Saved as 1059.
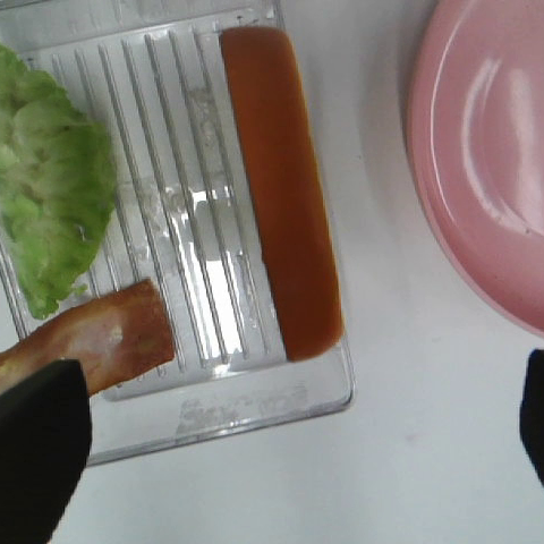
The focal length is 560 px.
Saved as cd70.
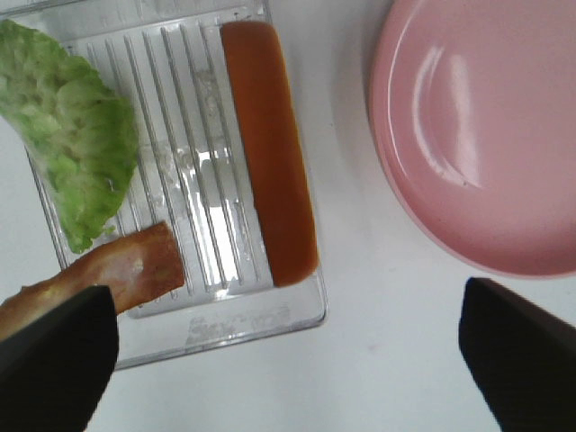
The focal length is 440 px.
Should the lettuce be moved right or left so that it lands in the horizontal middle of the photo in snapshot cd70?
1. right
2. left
1

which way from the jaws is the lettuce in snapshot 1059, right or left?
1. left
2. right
1

